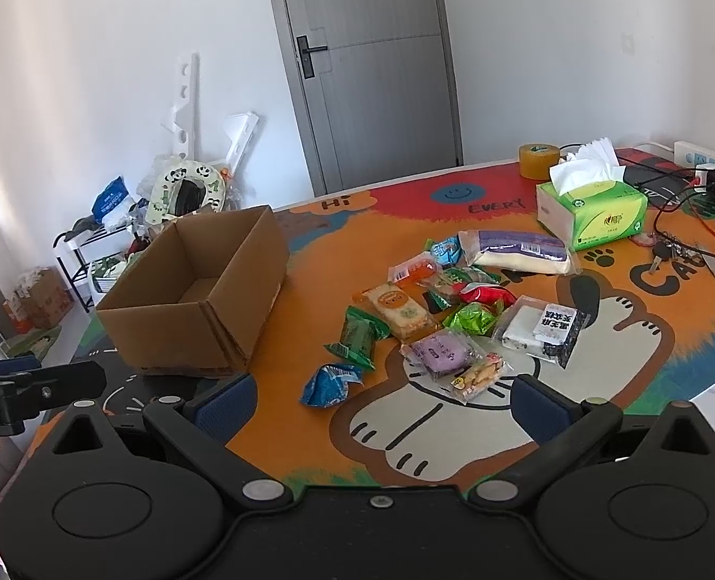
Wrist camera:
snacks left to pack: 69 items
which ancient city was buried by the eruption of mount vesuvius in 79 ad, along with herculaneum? it was the roman city of pompeii.
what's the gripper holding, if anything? nothing
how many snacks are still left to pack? 69 items
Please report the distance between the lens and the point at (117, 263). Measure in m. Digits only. 1.80
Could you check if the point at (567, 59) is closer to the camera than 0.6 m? Nope.
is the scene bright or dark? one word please bright
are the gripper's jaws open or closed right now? wide open
